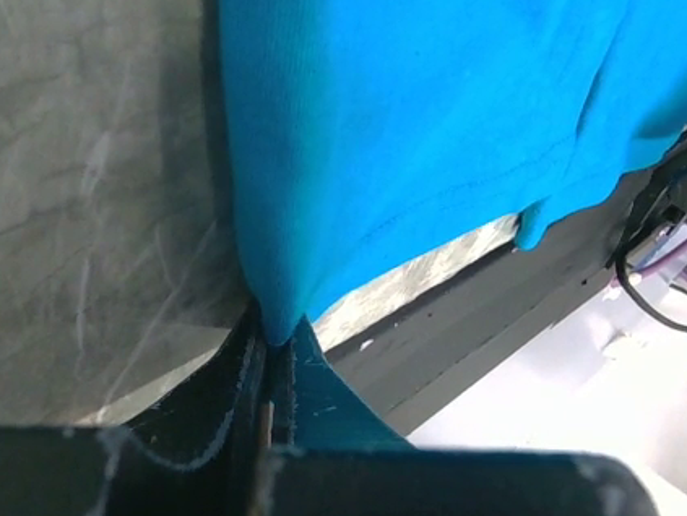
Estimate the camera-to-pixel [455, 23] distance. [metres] 0.124
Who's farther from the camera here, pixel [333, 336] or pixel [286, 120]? pixel [333, 336]
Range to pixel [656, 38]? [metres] 0.201
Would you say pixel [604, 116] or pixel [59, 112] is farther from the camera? pixel [604, 116]
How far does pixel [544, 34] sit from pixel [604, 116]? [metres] 0.072
